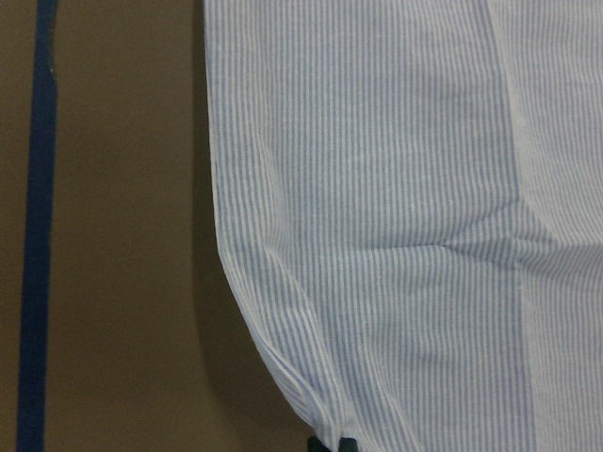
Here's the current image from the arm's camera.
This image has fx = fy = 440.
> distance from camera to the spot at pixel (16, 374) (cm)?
~16.7 centimeters
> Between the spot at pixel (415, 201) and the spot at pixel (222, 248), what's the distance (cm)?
~8.2 centimeters
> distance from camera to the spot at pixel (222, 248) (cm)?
~17.6 centimeters
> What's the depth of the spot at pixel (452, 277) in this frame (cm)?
~18.6 centimeters
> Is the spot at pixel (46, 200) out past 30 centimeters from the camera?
no
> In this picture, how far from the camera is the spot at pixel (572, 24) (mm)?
~208 millimeters
